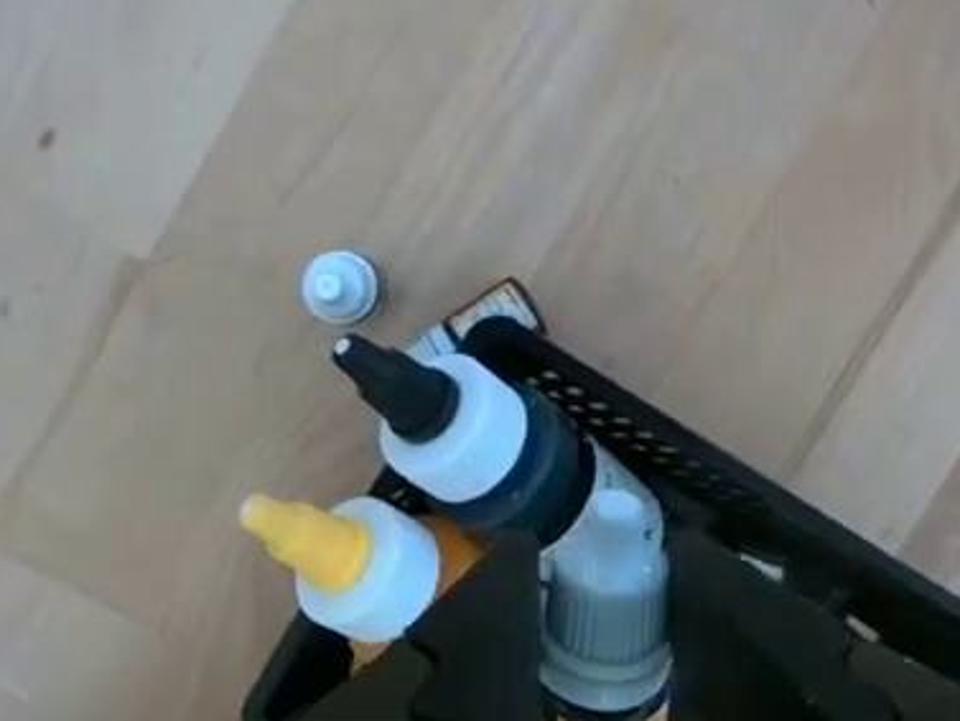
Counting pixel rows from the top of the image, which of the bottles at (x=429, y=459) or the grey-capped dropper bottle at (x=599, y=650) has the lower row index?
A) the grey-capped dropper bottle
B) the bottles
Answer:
B)
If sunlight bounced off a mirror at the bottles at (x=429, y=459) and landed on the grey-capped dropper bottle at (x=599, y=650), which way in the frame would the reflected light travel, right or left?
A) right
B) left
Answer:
A)
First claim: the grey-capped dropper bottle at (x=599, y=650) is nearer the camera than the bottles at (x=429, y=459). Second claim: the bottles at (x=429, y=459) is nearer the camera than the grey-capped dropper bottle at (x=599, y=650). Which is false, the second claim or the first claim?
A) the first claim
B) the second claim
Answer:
B)
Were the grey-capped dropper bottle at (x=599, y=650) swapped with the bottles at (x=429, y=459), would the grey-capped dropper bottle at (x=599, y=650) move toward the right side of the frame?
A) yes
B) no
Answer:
B)
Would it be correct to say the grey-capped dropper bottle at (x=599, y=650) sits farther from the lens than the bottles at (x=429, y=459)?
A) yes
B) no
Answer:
B)
